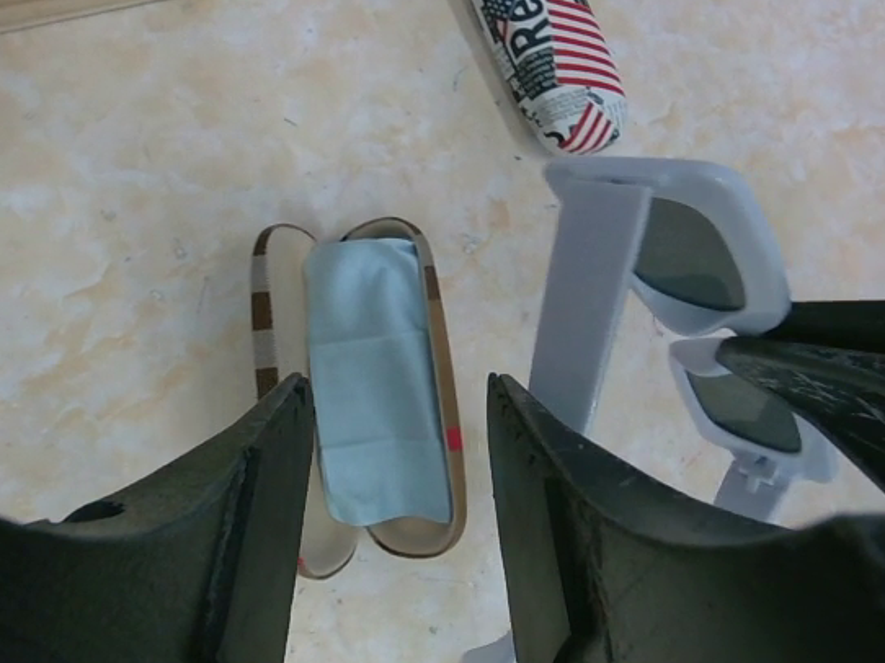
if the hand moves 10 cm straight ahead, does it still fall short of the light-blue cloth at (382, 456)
No
